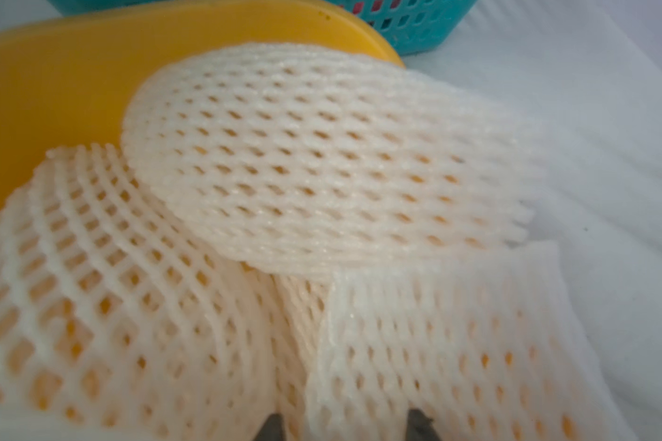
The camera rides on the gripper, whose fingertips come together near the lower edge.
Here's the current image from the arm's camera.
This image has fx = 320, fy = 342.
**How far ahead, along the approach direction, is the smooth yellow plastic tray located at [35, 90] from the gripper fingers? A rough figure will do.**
about 6 centimeters

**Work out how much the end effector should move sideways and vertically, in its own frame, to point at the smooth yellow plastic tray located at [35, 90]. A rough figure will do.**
left: 11 centimeters / up: 8 centimeters

